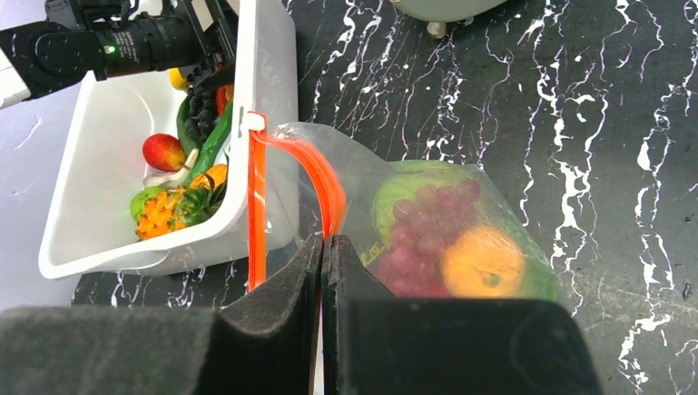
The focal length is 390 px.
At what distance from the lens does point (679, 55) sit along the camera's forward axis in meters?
0.353

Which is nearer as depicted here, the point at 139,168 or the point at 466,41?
the point at 466,41

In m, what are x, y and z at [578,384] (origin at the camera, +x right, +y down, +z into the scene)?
(0.017, 0.014, 0.029)

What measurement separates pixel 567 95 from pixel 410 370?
0.430 m

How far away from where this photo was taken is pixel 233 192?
347mm

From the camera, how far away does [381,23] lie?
536mm

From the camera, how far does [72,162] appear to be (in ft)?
1.678

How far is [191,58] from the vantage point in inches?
18.28

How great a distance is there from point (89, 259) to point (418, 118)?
39.1 cm

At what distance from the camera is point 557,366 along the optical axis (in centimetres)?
3.0

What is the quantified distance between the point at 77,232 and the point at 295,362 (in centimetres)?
53.0

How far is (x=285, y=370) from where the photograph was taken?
67 mm

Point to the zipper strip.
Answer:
(256, 202)

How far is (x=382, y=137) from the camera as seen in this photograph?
18.56 inches

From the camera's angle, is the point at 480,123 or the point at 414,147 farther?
the point at 414,147

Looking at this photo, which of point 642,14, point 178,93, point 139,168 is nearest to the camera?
point 642,14

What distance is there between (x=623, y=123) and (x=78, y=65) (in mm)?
507

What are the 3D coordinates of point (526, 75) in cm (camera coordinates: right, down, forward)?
(18.8, -12.9, 41.4)
